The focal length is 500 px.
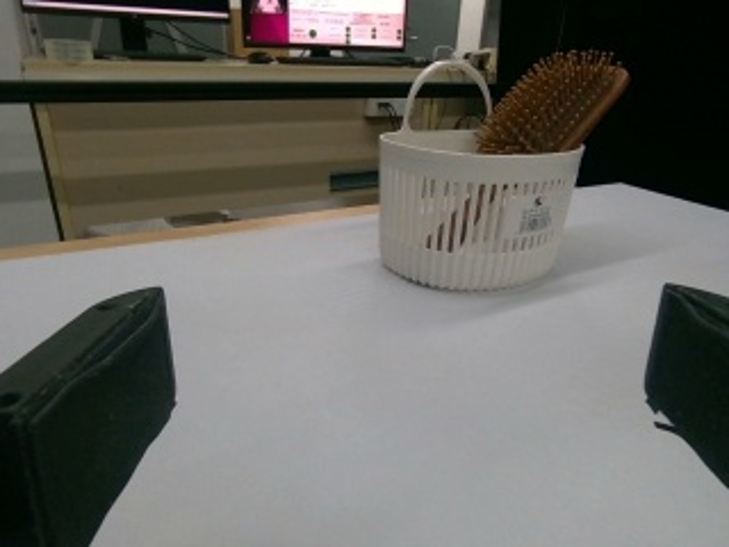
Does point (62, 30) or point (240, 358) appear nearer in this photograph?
point (240, 358)

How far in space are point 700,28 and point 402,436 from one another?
107.0 cm

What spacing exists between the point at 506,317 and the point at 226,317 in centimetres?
18.6

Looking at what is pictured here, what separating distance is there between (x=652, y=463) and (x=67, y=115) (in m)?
1.403

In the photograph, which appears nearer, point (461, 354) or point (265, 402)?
point (265, 402)

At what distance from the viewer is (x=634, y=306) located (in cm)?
35.5

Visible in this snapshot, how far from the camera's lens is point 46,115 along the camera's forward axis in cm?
119.0

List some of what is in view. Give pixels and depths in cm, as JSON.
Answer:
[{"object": "small barcode label", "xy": [534, 215], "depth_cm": 34.8}]

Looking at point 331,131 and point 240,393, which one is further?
point 331,131

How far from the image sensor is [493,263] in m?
0.354

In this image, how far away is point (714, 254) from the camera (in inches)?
18.21

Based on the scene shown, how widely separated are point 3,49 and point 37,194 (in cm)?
33.7

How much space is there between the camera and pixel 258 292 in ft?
1.161

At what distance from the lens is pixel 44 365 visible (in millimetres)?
62

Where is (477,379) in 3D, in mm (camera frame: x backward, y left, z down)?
(-268, -61, 57)

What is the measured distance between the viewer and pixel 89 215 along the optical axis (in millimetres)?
1336

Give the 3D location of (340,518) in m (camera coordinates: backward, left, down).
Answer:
(-0.184, 0.009, 0.092)

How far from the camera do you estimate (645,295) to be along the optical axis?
0.375 meters
